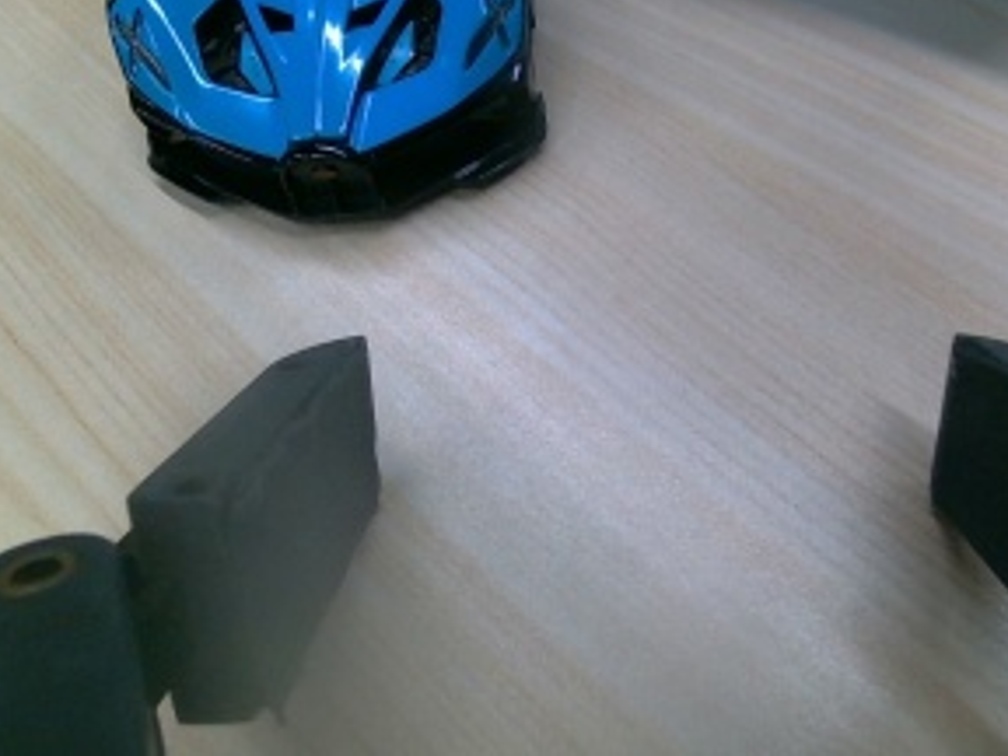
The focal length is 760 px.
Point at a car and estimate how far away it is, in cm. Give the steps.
Pixel: (320, 33)
Edge pixels: (124, 68), (530, 68)
Apparent size = 530 − 124 = 406 px
Physical size ≈ 6.4 cm
Distance = focal length × physical size / apparent size = 760 × 6.4 / 406 = 12.0 cm
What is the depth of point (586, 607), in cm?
9.8
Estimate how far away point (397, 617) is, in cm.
9.7
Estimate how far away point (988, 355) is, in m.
0.082
